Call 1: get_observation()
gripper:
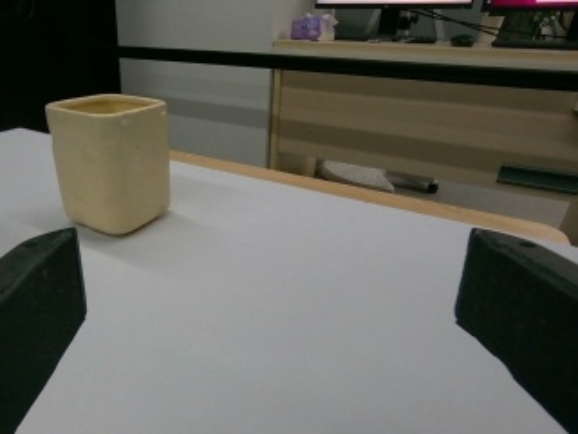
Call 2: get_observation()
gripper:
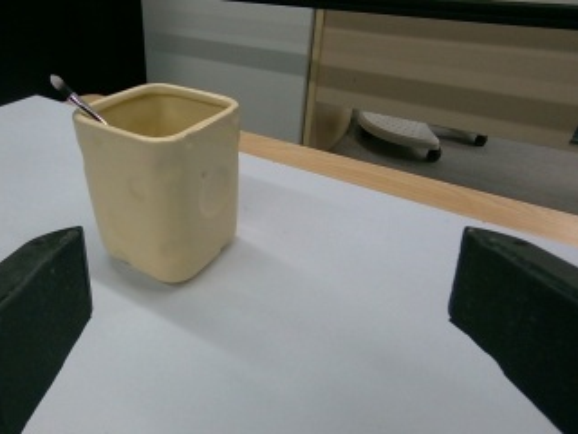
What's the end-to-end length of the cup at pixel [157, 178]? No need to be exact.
14 centimeters
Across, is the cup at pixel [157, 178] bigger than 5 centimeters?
Yes
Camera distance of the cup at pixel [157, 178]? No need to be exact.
21 centimeters
